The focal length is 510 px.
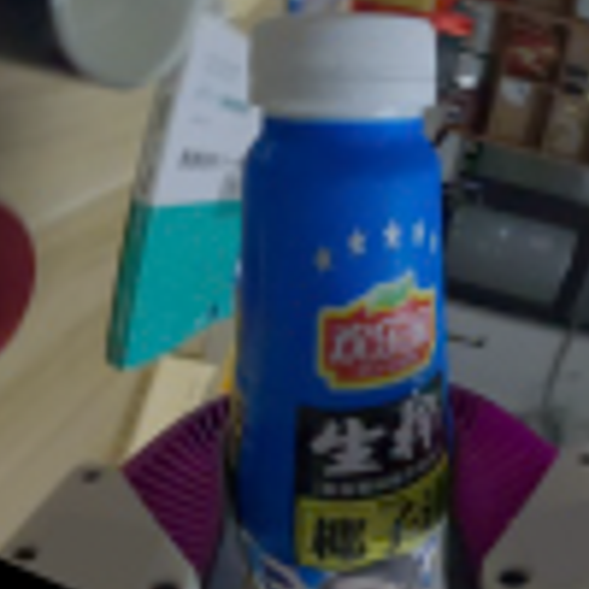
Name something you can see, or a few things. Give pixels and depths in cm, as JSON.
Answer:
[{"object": "shelf", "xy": [574, 32], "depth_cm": 240.1}, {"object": "bottle", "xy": [344, 326], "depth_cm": 10.2}]

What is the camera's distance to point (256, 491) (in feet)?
0.40

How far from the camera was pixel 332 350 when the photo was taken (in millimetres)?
104

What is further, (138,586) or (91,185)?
(91,185)

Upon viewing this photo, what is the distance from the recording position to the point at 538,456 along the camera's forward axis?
0.364ft

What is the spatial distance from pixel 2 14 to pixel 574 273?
3779 millimetres

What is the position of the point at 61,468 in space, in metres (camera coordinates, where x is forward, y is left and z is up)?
(0.345, 0.175, -0.139)

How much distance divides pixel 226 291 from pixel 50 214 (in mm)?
267

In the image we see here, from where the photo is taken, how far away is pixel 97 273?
0.33 metres

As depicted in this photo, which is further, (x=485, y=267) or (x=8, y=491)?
(x=485, y=267)

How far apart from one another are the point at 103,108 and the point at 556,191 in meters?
3.39

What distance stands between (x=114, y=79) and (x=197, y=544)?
123 millimetres

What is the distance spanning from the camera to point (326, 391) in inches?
4.18

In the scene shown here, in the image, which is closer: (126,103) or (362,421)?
(362,421)

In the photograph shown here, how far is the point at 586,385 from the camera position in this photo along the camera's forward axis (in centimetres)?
364.5

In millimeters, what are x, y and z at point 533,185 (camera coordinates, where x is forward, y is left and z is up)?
(3097, -1578, 675)

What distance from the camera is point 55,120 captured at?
23.9 centimetres

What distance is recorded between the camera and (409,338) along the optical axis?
0.348 ft
